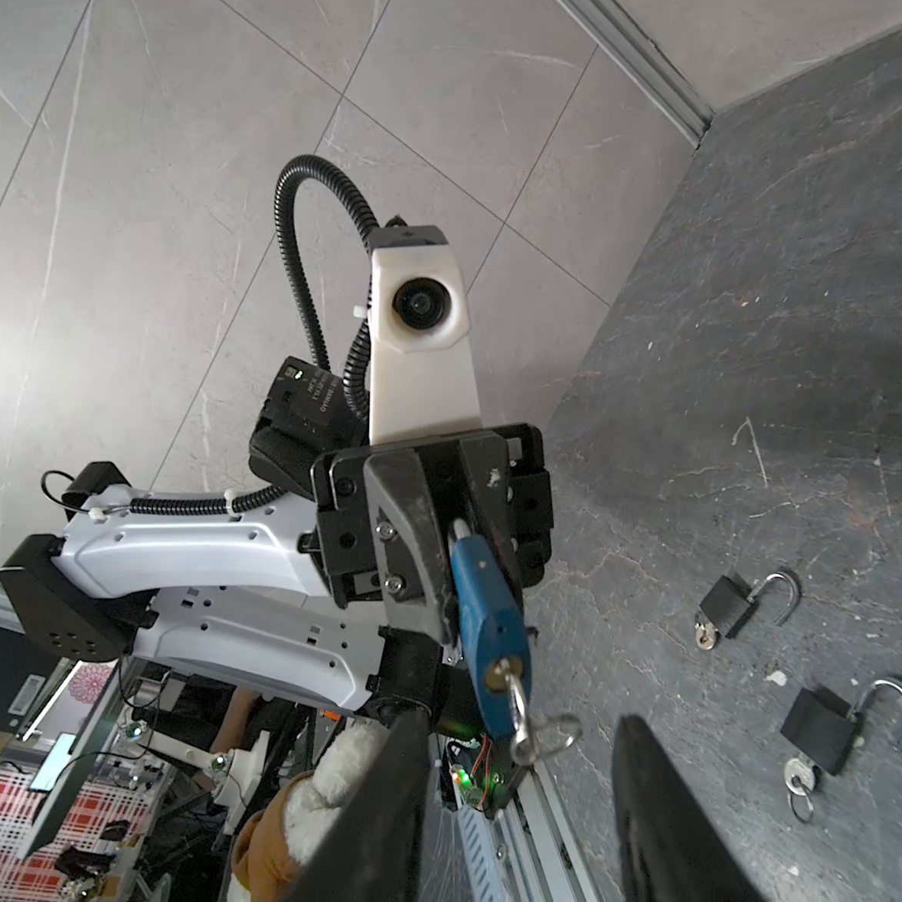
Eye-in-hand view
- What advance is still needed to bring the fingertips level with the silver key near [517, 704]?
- 2.5cm from the fingertips.
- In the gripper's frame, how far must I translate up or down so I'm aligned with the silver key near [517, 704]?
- Go 2.3cm down.
